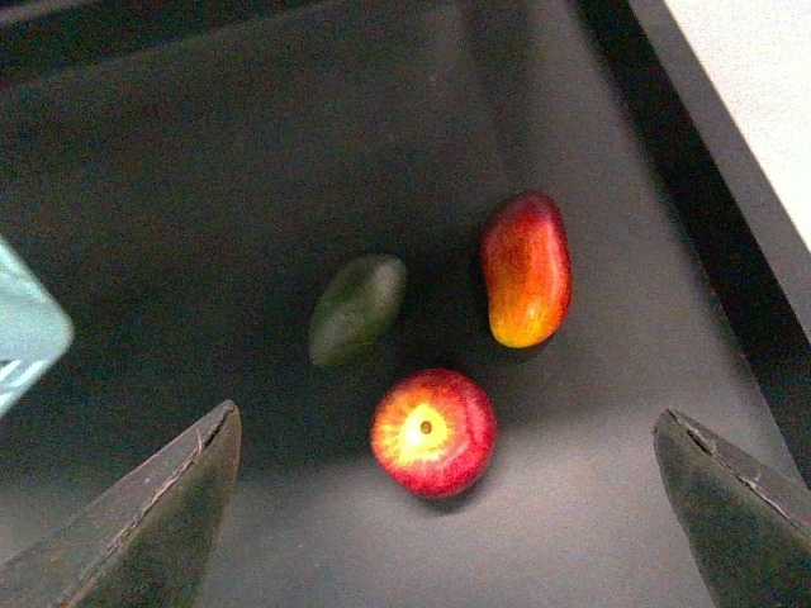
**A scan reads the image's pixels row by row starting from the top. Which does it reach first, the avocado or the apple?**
the avocado

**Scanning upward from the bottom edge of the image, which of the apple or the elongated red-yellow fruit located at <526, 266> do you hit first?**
the apple

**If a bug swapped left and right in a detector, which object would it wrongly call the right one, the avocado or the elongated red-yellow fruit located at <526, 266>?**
the avocado

